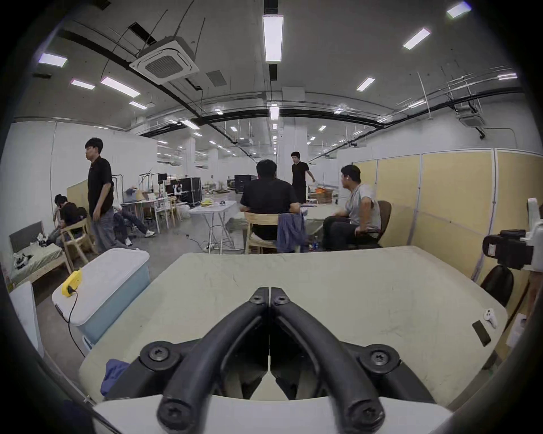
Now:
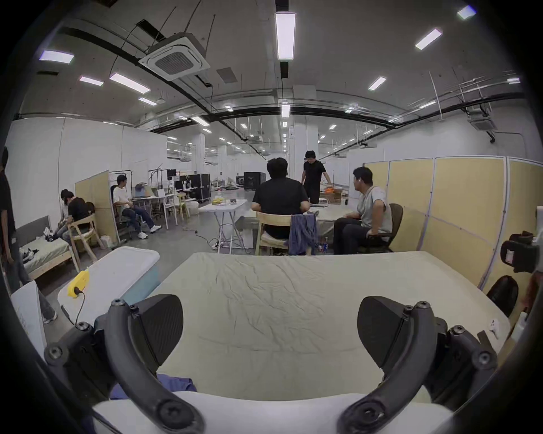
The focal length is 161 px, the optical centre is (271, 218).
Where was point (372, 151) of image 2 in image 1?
[361, 150]
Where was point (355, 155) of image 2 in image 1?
[343, 155]
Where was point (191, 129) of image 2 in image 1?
[181, 132]
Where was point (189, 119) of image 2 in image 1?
[179, 122]
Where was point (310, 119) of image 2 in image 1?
[299, 121]
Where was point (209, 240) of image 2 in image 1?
[200, 243]
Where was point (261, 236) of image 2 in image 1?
[250, 237]
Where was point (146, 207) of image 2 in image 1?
[137, 212]
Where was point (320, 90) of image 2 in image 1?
[309, 91]
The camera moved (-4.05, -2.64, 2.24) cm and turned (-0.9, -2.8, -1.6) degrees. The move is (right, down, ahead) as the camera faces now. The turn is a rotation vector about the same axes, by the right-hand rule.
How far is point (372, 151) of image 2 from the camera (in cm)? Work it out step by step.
In image 1: (361, 150)
Lens distortion: too large to triangulate
Depth by eye ≈ 289.0 cm
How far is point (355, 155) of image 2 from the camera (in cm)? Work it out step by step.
In image 1: (343, 155)
Lens distortion: too large to triangulate
Depth by eye ≈ 331.8 cm
